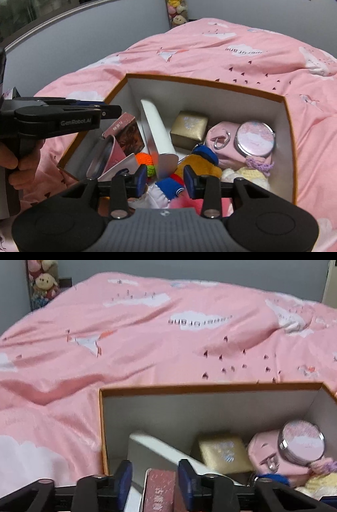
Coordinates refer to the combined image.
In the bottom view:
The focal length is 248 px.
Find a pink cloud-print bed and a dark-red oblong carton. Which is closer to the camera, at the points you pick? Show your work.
Pink cloud-print bed: pixel (121, 334), depth: about 53.6 cm
Dark-red oblong carton: pixel (159, 497), depth: about 18.6 cm
Comparison: 18.6 < 53.6
Answer: dark-red oblong carton
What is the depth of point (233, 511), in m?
0.074
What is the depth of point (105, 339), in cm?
51.2
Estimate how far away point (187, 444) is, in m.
0.313
